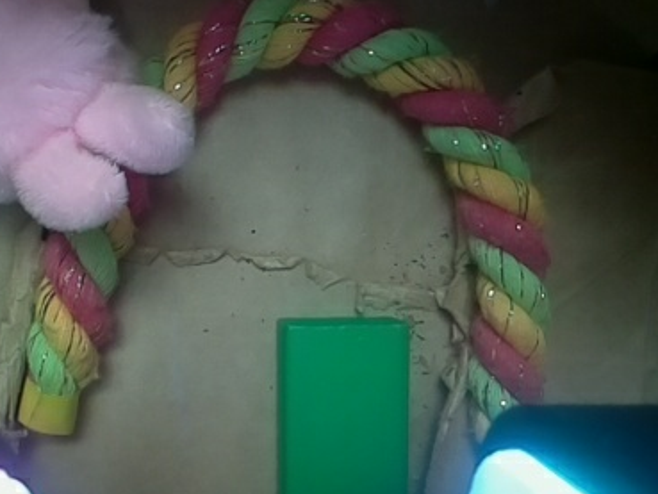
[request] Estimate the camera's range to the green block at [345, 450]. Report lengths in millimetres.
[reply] 141mm
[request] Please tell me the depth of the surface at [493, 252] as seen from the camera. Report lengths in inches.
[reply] 5.7in
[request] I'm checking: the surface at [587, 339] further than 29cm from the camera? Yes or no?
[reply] No
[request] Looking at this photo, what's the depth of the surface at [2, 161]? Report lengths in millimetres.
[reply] 101mm
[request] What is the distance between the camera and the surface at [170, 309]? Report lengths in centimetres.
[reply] 14.6cm
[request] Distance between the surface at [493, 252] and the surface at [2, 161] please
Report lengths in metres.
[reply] 0.109m
